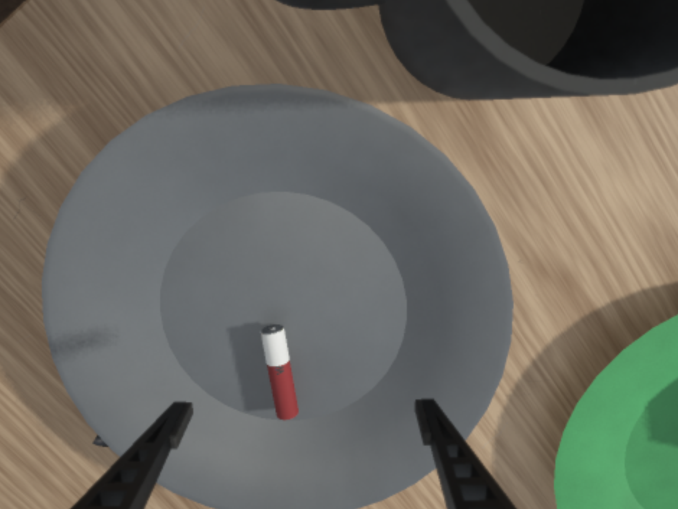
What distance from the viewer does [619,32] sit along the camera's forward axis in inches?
6.05

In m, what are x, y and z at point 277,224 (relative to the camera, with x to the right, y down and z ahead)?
(-0.026, -0.013, 0.218)

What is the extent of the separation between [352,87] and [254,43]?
0.042 m

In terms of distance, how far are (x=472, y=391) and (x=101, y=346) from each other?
0.539ft

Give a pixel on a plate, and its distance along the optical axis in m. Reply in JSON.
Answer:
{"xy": [292, 253], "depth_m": 0.221}

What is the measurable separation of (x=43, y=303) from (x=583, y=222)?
23.1cm

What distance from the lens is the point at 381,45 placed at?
0.201m

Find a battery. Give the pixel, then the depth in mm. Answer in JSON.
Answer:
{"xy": [280, 371], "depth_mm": 226}

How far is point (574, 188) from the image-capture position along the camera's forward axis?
215 millimetres

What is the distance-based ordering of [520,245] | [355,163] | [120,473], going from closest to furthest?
[120,473] → [355,163] → [520,245]

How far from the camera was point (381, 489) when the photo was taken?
9.26 inches

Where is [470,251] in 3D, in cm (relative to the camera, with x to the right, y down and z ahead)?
(5.4, -0.1, 20.5)

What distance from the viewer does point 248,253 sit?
222 mm

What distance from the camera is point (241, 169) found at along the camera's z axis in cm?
20.7

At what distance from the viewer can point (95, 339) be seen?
223 mm

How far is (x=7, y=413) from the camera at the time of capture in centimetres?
25.2

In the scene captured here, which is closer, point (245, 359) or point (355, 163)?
point (355, 163)

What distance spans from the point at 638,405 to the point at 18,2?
1.036 meters

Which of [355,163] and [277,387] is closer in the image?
[355,163]
